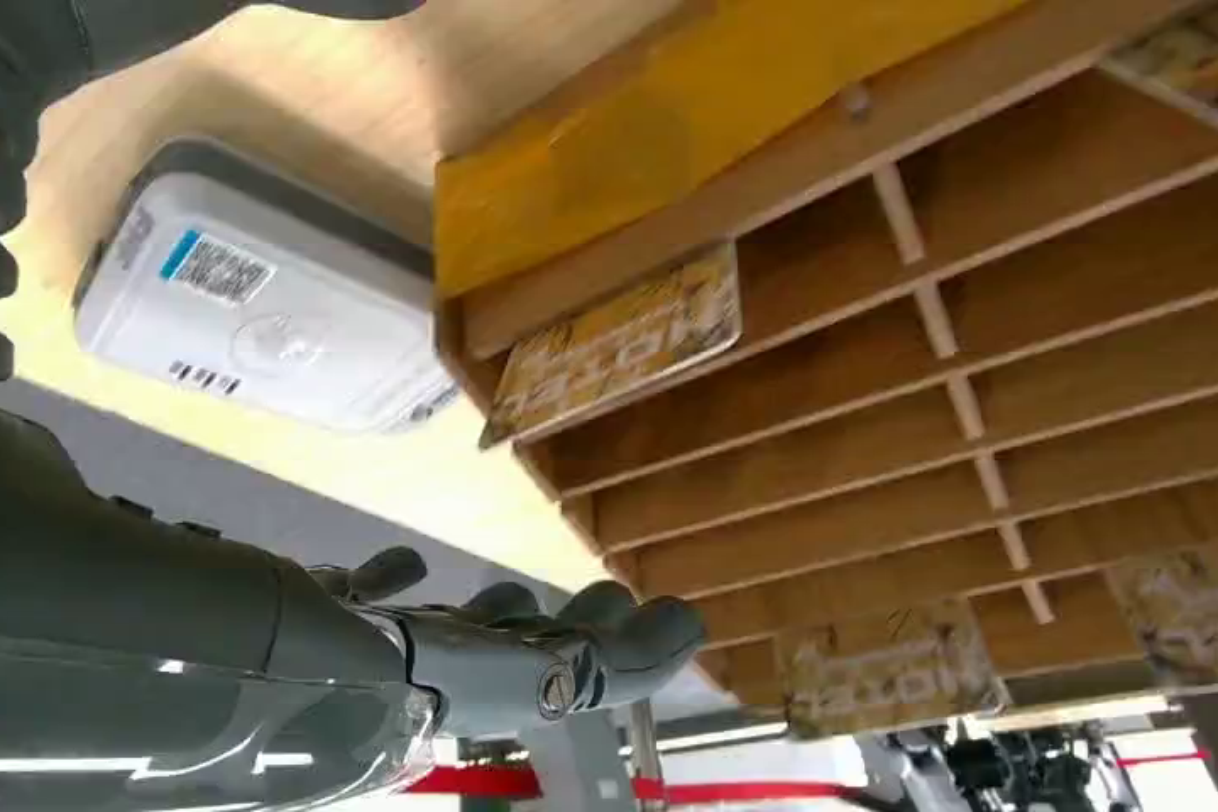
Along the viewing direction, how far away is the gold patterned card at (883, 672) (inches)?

About 8.0 in

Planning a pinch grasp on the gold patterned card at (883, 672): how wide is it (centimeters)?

About 3.1 cm

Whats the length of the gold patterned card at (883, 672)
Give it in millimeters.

About 54 mm

